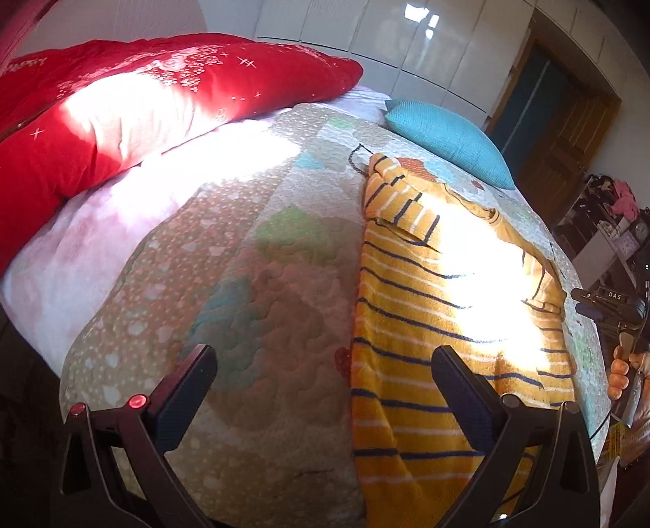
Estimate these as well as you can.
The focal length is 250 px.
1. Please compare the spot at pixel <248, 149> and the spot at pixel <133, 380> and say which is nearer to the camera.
spot at pixel <133, 380>
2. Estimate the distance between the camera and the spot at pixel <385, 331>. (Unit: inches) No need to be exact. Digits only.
8
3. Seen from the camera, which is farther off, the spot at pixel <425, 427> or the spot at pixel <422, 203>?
spot at pixel <422, 203>
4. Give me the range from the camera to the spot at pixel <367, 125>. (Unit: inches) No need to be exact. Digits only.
22
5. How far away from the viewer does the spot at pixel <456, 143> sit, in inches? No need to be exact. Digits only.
22
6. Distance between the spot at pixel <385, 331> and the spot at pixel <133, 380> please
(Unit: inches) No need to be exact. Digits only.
8
